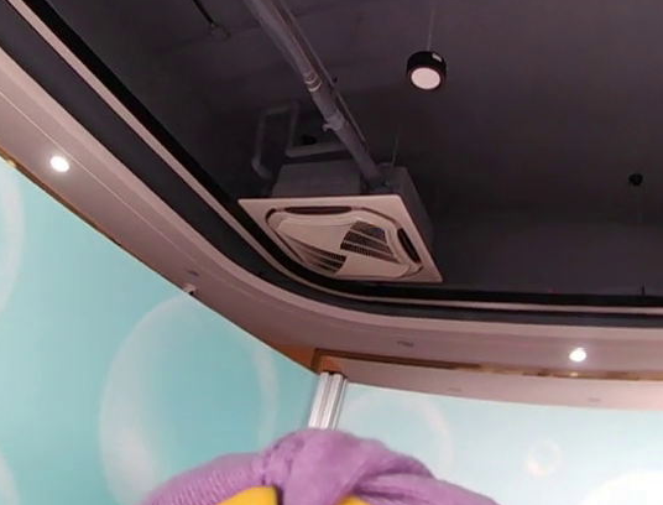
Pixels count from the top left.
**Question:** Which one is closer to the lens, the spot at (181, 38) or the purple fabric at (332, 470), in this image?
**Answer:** the purple fabric at (332, 470)

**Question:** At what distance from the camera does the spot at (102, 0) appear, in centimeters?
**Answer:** ~260.6 cm

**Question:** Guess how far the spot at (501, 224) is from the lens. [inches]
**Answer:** ~151.3 in

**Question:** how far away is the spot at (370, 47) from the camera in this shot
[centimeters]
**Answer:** ~274.2 cm

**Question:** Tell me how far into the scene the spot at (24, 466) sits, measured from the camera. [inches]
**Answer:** ~13.5 in

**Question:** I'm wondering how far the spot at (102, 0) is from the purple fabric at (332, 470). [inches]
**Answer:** ~128.0 in

